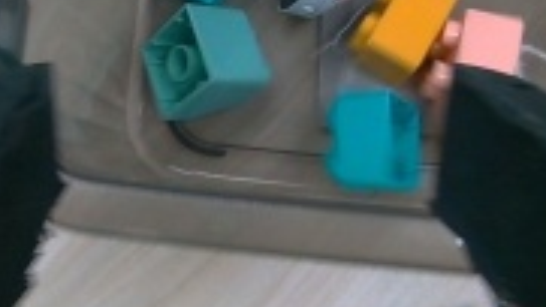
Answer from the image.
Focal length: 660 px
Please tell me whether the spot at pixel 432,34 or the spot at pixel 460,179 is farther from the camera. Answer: the spot at pixel 432,34
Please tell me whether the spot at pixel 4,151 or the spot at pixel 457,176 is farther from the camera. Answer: the spot at pixel 457,176
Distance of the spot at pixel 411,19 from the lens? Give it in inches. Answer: around 9.1 inches
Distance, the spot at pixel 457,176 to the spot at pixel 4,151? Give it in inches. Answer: around 2.5 inches
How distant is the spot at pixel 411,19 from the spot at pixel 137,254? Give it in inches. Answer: around 5.2 inches
